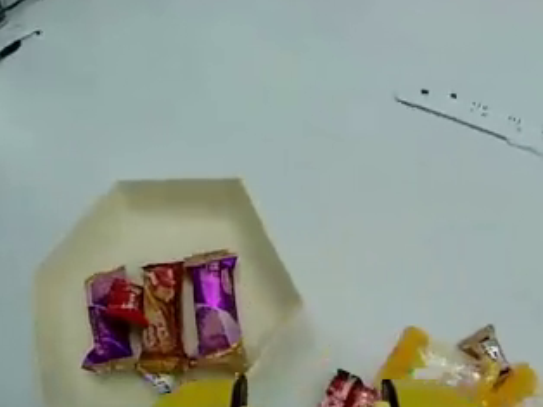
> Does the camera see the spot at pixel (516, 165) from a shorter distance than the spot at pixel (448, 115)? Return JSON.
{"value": true}
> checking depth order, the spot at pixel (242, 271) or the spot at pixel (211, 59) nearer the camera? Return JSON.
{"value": "spot at pixel (242, 271)"}
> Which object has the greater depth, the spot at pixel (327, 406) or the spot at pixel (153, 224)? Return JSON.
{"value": "spot at pixel (153, 224)"}
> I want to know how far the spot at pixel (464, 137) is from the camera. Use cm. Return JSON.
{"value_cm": 31.2}
